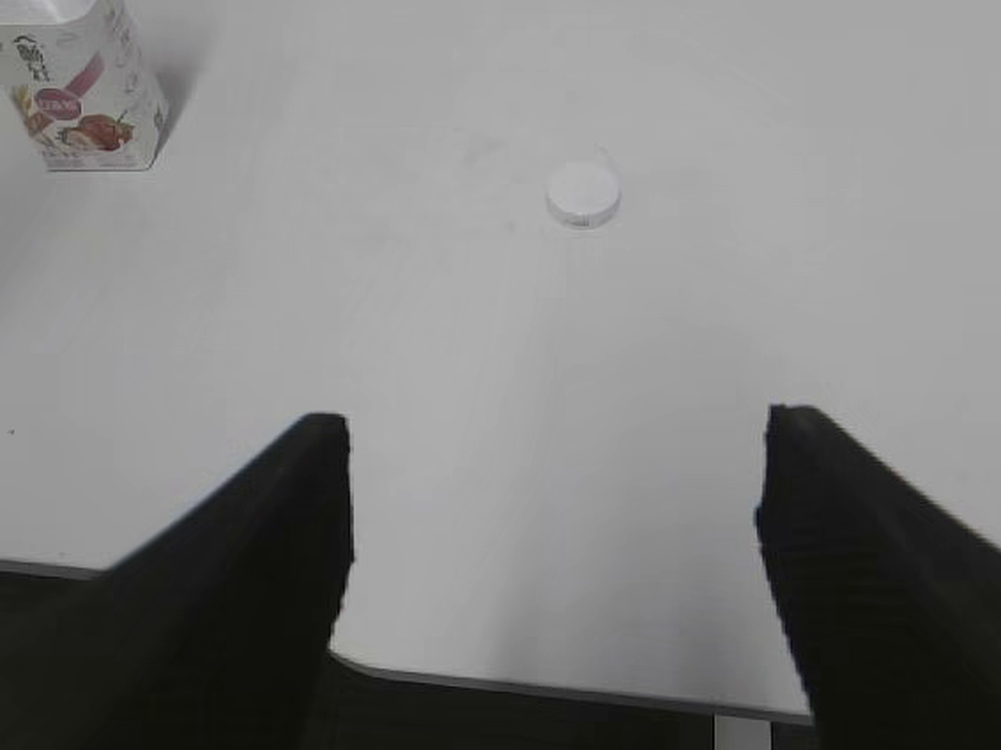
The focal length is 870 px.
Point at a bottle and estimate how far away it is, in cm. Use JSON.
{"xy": [76, 69], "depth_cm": 40.0}
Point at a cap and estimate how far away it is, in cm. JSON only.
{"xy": [582, 195], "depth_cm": 45.6}
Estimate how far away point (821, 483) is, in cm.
9.8
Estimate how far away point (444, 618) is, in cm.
33.1
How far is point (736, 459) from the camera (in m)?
0.374
